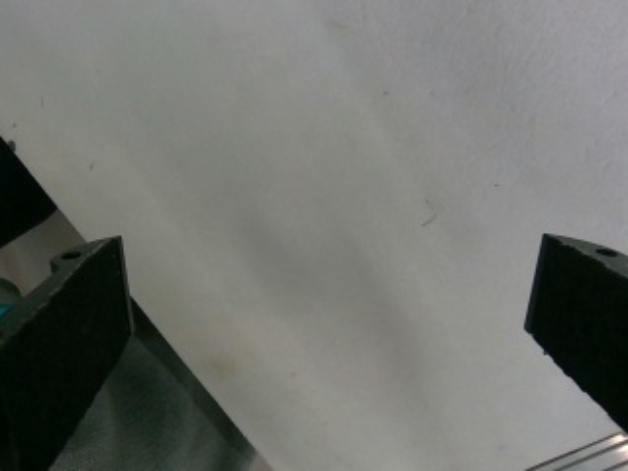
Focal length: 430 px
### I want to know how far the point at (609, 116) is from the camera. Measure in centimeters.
around 13.4 centimeters

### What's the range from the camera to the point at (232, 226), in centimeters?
around 13.9 centimeters

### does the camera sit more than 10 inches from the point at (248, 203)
no

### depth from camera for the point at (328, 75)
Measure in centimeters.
around 12.8 centimeters

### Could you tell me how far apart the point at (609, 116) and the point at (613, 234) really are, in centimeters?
around 3.7 centimeters

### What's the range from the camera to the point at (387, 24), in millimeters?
around 125 millimeters

